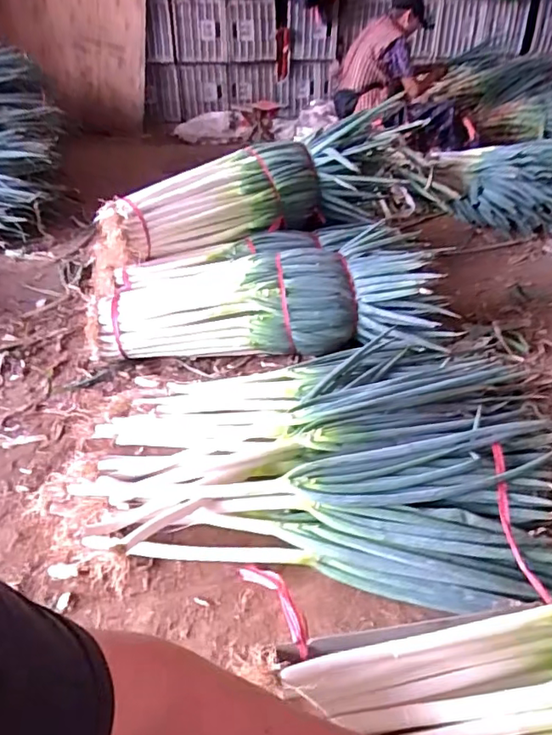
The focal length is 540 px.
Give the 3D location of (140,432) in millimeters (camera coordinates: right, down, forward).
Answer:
(-294, 141, 1183)

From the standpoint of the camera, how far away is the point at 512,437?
101.8 centimetres

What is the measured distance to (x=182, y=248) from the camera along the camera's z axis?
166.1cm

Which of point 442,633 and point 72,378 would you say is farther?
point 72,378

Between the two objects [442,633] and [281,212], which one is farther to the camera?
[281,212]

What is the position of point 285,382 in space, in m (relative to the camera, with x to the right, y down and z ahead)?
(0.022, 0.034, 1.252)

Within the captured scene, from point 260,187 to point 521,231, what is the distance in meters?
1.31

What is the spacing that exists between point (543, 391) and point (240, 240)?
3.111ft

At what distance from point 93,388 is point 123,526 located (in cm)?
53.3

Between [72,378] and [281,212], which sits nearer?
[72,378]

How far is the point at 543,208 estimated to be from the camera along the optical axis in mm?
2388

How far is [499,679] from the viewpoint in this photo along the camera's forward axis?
0.66 meters

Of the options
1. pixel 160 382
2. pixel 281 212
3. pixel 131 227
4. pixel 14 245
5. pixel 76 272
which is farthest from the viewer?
pixel 14 245

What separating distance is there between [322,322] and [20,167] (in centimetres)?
187.0

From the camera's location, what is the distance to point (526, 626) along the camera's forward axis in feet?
2.11

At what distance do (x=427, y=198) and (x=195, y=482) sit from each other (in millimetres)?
2171

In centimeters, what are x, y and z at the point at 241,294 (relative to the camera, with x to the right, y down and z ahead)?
(-8.7, -18.4, 138.0)

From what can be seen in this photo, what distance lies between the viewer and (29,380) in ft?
4.57

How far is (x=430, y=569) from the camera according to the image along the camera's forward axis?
0.83 m

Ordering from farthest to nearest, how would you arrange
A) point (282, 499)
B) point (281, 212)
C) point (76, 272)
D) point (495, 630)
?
1. point (76, 272)
2. point (281, 212)
3. point (282, 499)
4. point (495, 630)

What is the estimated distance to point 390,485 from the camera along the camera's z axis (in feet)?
3.06

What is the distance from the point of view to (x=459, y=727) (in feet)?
2.02

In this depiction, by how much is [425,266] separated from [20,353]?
43.94 inches
